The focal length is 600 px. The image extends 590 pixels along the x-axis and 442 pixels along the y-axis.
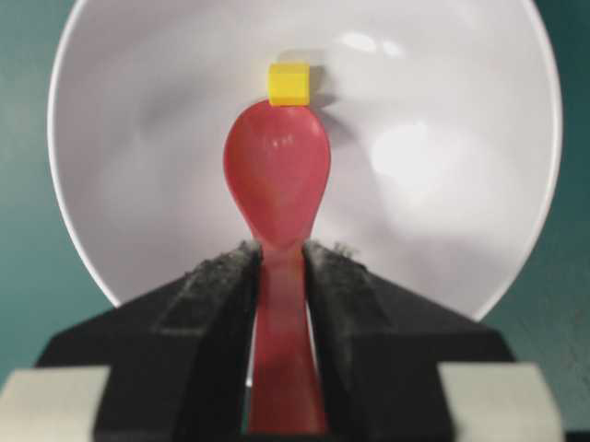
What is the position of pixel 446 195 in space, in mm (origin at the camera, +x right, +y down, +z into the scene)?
(53, -12, 206)

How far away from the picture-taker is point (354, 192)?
0.739ft

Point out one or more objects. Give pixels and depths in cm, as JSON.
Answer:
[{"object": "bowl", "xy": [461, 231], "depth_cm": 19.7}, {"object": "yellow hexagonal prism block", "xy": [288, 83], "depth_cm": 19.8}, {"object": "spoon", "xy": [277, 176], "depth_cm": 18.6}]

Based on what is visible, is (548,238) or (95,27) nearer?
(95,27)

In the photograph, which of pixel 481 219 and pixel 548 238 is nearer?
pixel 481 219

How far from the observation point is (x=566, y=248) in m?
0.225

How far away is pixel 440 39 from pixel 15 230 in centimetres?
19.5

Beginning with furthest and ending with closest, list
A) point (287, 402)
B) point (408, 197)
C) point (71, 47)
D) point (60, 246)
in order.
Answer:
1. point (60, 246)
2. point (408, 197)
3. point (71, 47)
4. point (287, 402)

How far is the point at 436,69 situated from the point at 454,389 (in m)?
0.149

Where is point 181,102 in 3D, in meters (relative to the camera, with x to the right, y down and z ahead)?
(-0.040, -0.046, 0.216)

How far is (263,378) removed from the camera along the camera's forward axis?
0.436ft

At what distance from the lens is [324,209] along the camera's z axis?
22.9 centimetres

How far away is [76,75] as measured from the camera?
188mm

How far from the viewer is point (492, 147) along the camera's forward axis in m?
0.190

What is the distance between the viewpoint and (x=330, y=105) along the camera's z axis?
0.219 meters

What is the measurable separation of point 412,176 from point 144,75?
0.100m

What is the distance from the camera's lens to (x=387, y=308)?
0.096 metres

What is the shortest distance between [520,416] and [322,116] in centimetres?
16.4
